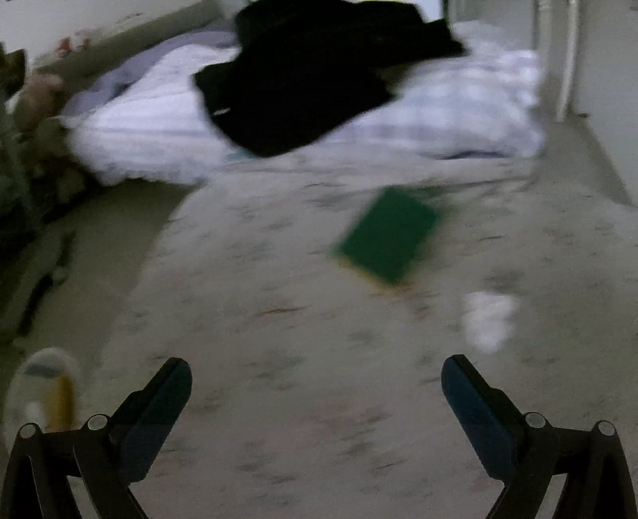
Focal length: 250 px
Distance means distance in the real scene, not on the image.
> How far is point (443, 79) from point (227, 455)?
About 377 mm
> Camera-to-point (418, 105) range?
About 204 mm
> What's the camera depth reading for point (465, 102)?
About 186 mm
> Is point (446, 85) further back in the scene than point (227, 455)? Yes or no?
Yes
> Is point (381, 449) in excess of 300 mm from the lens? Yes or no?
No
